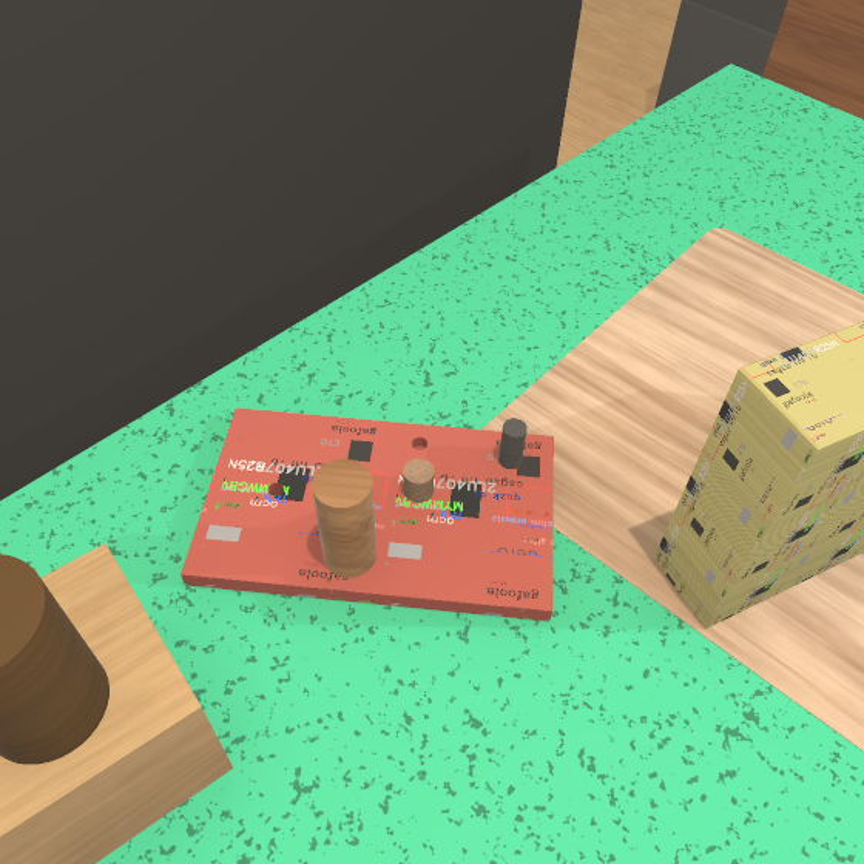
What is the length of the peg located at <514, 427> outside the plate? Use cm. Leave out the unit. 2.8
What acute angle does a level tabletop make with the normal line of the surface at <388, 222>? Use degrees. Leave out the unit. 0
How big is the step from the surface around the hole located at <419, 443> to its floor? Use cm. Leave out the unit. 0.8
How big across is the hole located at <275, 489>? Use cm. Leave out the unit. 0.9
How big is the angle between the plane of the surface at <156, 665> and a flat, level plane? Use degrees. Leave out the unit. 0
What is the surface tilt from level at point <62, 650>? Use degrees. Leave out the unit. 90
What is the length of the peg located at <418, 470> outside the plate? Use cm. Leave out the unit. 1.7
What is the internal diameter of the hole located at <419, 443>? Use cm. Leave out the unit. 0.9
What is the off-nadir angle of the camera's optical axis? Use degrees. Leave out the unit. 39
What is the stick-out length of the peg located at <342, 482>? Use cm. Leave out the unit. 6.2
